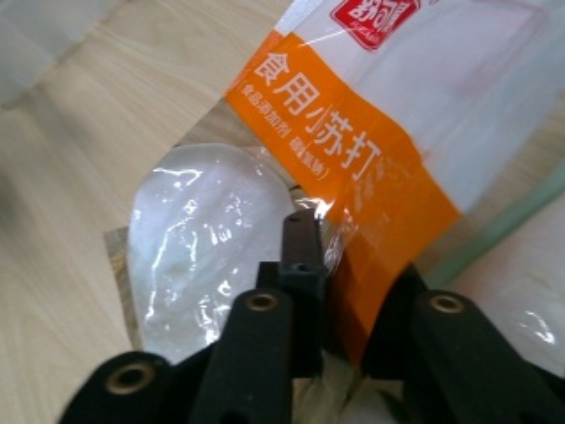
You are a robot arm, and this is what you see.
Depth estimate for point 271,363, please.
5.5 centimetres

I'd like to know the distance between point 166,228 and point 23,272.
14.7 centimetres

At what distance from the camera does point 359,269 appear?
8.0 centimetres

